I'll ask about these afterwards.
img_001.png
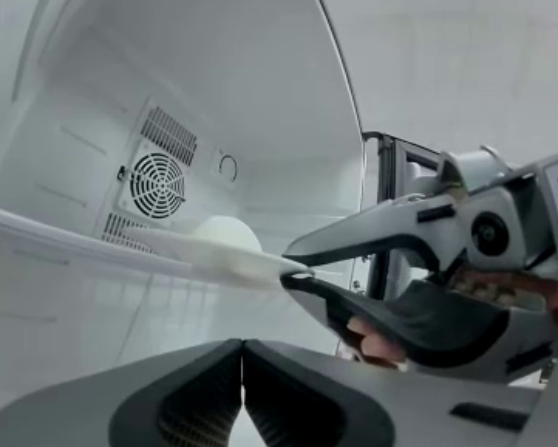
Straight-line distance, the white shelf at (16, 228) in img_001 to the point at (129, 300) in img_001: 0.23 m.
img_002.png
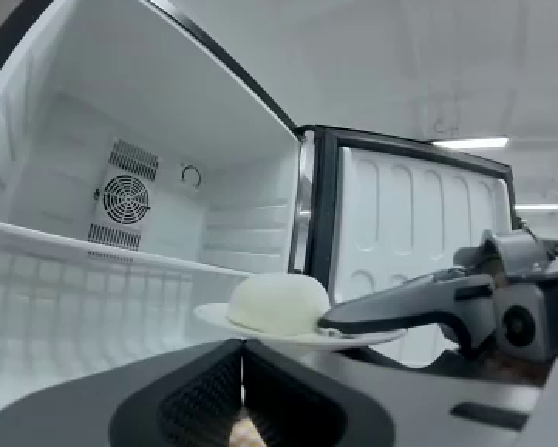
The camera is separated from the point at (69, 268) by 0.25 m.
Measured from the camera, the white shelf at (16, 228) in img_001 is 0.04 m away.
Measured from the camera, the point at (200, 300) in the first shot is 0.34 m away.
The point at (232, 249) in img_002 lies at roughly 0.41 m from the camera.
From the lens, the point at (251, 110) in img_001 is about 0.30 m away.
